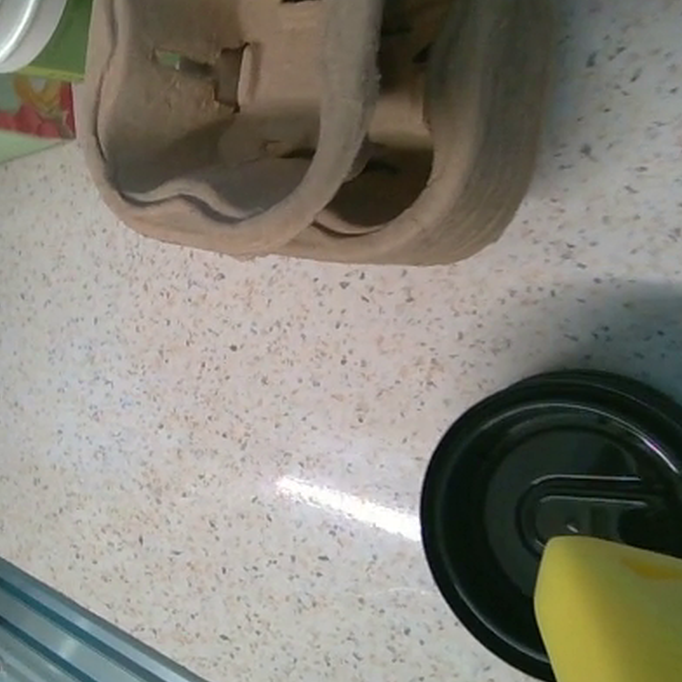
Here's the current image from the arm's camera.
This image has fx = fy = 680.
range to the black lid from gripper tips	161 mm.
